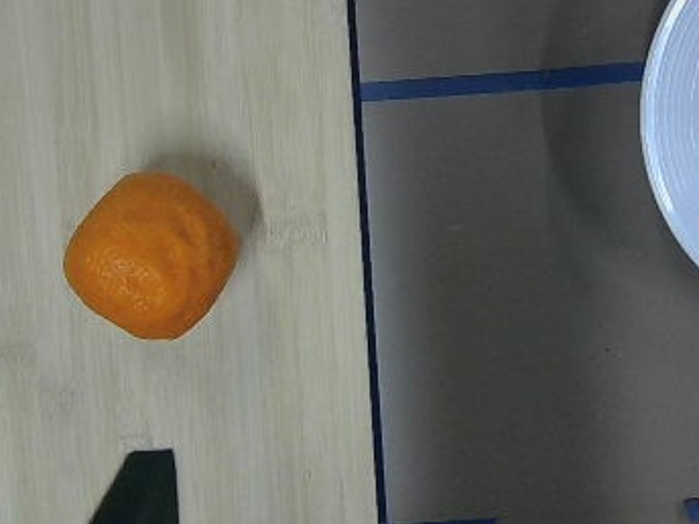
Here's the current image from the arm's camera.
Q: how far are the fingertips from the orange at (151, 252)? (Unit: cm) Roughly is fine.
29 centimeters away.
